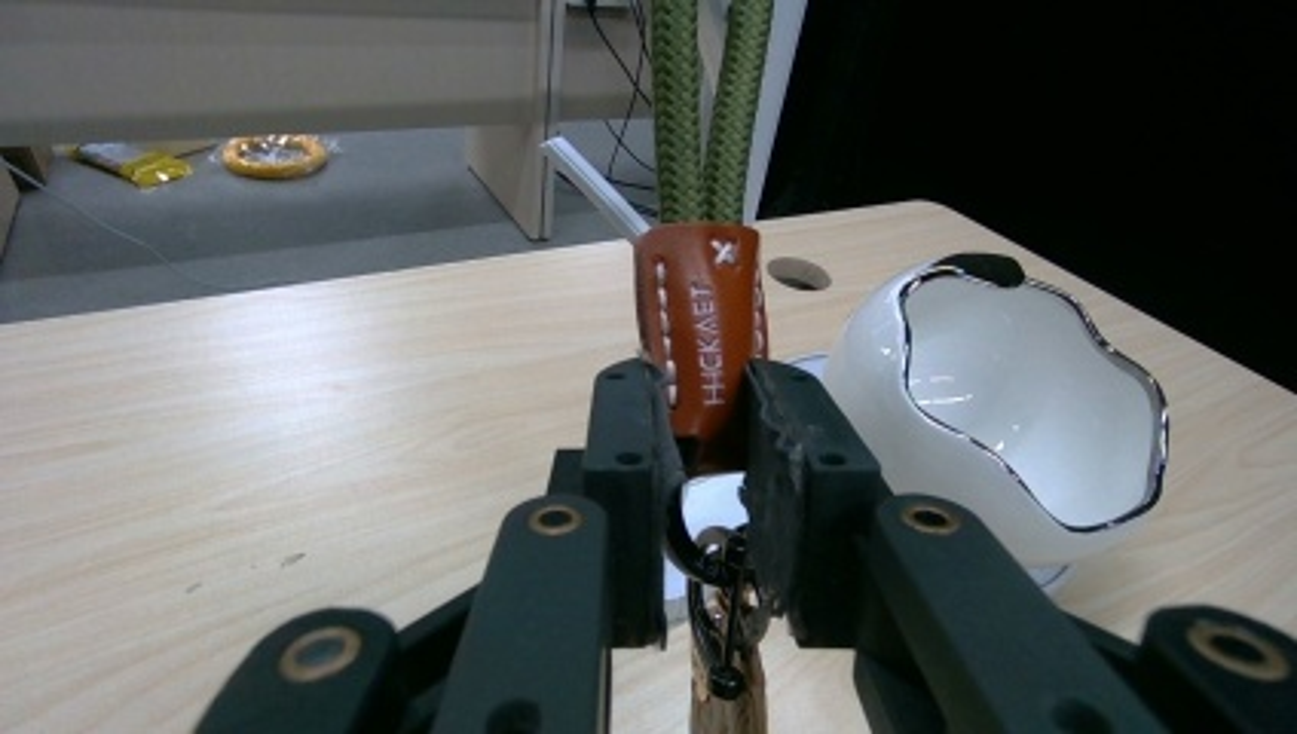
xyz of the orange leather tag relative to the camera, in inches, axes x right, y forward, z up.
[0.3, 4.3, 0.4]
